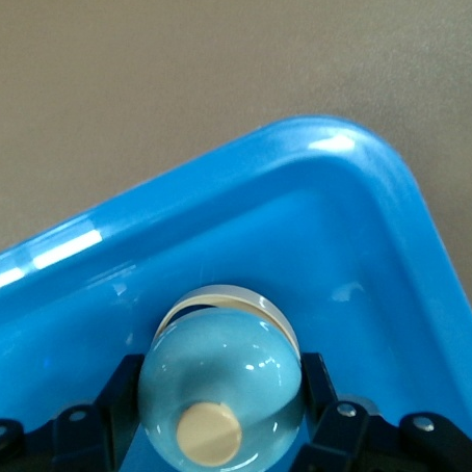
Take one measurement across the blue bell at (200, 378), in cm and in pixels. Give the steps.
Real span ≈ 5.2 cm
Endpoints: (139, 378), (302, 378)
Apparent span = 302 - 139 = 163 px
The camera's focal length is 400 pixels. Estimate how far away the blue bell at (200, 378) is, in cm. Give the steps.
Distance = focal length × real span / apparent span = 400 × 5.2 / 163 = 12.8 cm
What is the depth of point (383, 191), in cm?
12.9
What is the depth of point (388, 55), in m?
0.156
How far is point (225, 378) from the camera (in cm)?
11.9
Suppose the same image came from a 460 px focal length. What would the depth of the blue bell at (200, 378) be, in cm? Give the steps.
Distance = focal length × real span / apparent span = 460 × 5.2 / 163 = 14.7 cm
